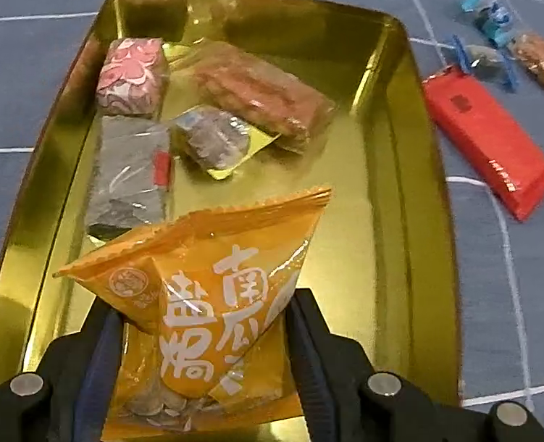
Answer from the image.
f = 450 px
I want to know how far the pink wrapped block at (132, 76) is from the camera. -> Depth: 8.6 in.
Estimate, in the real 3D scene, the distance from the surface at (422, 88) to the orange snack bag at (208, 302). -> Approximately 6.6 in.
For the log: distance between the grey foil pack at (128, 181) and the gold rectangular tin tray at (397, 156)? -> About 5.8 in, straight-line.
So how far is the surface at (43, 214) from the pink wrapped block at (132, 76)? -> roughly 3.5 in
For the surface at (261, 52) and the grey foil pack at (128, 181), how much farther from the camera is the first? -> About 3.3 in further away.
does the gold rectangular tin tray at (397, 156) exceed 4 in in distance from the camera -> Yes
